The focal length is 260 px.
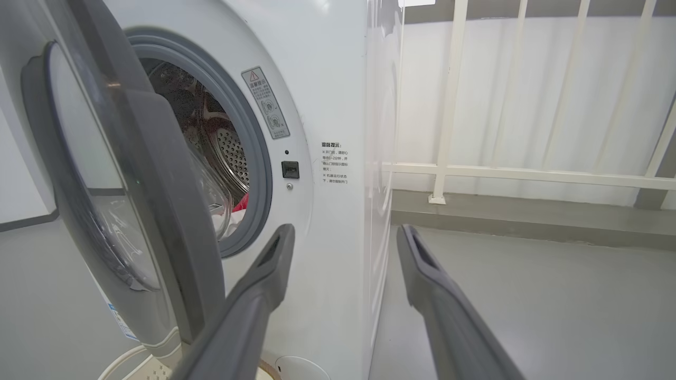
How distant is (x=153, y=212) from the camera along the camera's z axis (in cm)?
15.2

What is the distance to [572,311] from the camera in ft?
2.106

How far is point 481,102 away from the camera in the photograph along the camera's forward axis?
0.997m

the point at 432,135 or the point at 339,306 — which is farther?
the point at 432,135

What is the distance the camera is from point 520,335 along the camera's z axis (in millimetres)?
590

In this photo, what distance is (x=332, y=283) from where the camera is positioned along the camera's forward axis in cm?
34.7

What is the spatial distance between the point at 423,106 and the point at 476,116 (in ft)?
0.701

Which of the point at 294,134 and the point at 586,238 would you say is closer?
the point at 294,134

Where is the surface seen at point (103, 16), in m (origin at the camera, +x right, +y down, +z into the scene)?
(-0.135, -0.100, 0.143)

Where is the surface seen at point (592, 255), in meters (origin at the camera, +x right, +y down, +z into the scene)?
(0.879, 0.232, 0.840)

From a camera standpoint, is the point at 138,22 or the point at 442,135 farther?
the point at 442,135

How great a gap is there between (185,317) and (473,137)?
1.143 metres

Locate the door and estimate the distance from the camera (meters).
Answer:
(153, 211), 0.152 meters

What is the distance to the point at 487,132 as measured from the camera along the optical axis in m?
1.032

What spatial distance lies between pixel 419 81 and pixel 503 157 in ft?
1.538

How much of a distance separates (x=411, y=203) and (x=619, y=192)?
0.870m

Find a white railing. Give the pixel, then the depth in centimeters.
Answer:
[527, 173], 98.5 centimeters

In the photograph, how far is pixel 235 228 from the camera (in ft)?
1.407

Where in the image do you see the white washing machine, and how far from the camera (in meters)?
(327, 105), 0.265 meters

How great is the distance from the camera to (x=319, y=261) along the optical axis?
1.118ft
